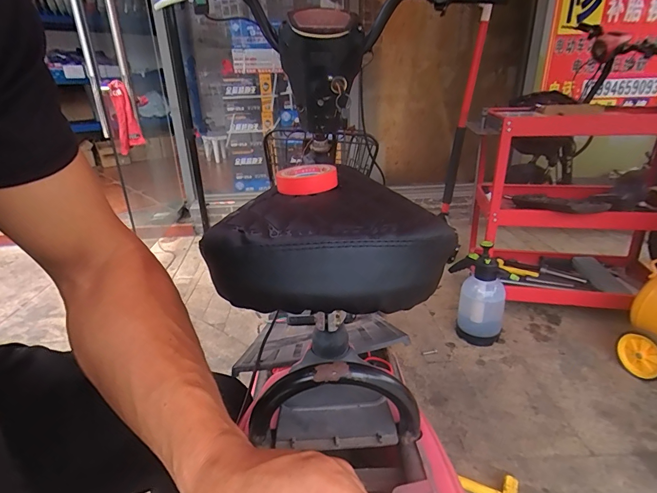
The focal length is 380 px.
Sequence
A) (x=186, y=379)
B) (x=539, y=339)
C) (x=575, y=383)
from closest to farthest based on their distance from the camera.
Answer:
1. (x=186, y=379)
2. (x=575, y=383)
3. (x=539, y=339)

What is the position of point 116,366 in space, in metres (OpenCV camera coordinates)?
(-0.144, 0.081, 0.258)

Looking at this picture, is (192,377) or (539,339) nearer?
(192,377)

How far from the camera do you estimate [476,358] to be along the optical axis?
1.217m

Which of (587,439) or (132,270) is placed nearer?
(132,270)

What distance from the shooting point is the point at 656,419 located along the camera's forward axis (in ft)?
3.291

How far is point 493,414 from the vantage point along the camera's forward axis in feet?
3.369

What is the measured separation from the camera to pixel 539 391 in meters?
1.105

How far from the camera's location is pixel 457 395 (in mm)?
1078

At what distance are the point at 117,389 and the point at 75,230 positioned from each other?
0.117m

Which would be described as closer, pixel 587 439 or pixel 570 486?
pixel 570 486

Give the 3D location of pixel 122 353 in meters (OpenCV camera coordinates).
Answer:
(-0.142, 0.074, 0.262)

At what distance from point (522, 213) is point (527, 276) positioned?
0.380 metres

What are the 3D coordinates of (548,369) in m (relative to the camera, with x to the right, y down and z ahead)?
(0.687, 0.384, 1.191)

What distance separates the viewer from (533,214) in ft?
4.206

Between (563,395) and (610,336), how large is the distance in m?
0.368

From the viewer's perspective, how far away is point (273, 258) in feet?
0.861

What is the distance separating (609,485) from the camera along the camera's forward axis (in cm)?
84.4

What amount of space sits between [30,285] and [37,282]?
0.028 meters

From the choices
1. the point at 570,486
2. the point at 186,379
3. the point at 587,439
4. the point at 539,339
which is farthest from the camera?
the point at 539,339

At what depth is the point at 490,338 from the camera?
50.24 inches

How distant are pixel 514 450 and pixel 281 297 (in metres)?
0.943

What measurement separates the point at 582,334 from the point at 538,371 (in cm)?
26.8
